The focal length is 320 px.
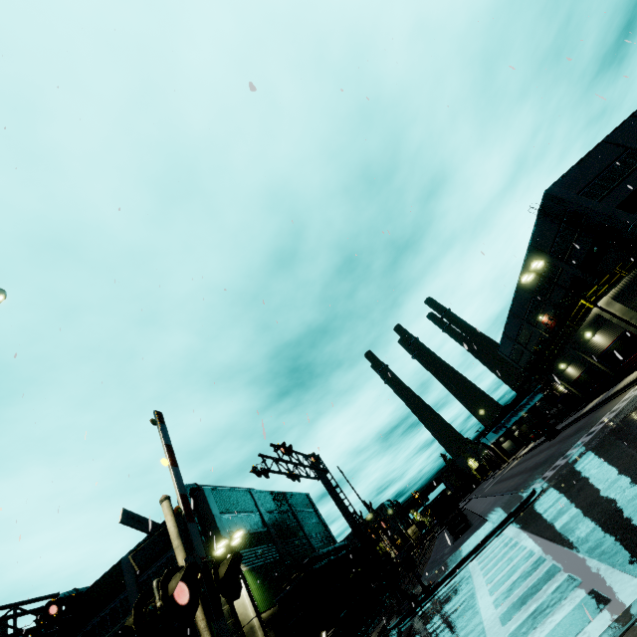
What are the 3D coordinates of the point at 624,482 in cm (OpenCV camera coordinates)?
(836, 447, 870)

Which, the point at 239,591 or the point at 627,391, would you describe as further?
the point at 627,391

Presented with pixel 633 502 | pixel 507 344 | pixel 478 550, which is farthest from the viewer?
pixel 507 344

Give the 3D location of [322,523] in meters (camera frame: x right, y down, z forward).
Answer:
(0.63, 28.62, 44.56)

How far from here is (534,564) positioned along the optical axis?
8.81 meters

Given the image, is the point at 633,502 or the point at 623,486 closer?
the point at 633,502

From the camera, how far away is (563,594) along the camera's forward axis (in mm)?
6277

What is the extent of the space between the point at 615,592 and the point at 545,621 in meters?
1.66

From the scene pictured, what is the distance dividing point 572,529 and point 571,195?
31736mm

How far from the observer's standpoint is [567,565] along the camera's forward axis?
7.19 meters

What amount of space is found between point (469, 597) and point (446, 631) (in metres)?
1.65

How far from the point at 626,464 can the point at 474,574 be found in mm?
7681

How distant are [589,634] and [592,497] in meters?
6.65

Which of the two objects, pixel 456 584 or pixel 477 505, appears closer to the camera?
pixel 456 584

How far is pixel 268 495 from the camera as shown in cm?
3722

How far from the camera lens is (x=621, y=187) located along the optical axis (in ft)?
93.8

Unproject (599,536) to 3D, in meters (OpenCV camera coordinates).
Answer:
(6.30, 4.90, 7.14)

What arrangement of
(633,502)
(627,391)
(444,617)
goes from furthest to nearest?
1. (627,391)
2. (444,617)
3. (633,502)

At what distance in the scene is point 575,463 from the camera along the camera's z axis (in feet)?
52.3

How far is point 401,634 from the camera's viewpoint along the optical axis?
14.6m

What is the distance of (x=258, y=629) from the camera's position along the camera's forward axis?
21531mm

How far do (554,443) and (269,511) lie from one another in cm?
3059

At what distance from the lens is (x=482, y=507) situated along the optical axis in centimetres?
3262
